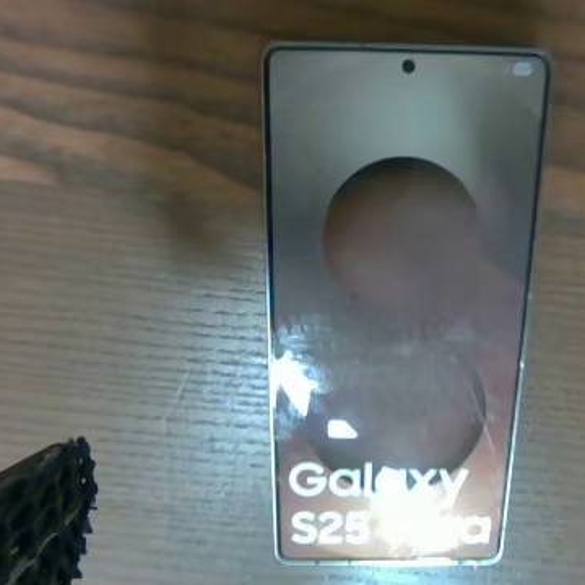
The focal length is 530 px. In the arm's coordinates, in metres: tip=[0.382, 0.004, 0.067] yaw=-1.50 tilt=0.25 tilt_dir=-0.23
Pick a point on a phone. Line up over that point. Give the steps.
Phone: pixel (408, 122)
Spot straight below the gripper: (344, 356)
Gap right in the picture ≈ 0.017 m
Gap up in the picture ≈ 0.068 m
Picture right, in the arm's axes = (cos(yaw), sin(yaw)) = (cos(-1.50), sin(-1.50)) = (0.071, -0.997)
Picture up, in the arm's axes = (-sin(yaw), cos(yaw)) = (0.997, 0.071)
Move = gap right * picture right + gap up * picture up = 0.017 * (0.071, -0.997) + 0.068 * (0.997, 0.071) = (0.069, -0.012) m
New position = tip + move = (0.382, 0.004) + (0.069, -0.012) = (0.451, -0.008) m
Distance to move = sqrt(0.069^2 + (-0.012)^2) = 0.070 m
Lined up before moving (within 0.02 m)? 0.070 >= 0.02, so no
